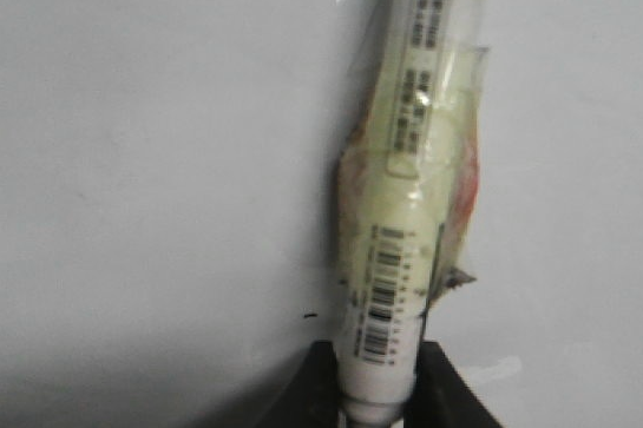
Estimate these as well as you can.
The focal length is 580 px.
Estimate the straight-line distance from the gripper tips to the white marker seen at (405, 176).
0.045 m

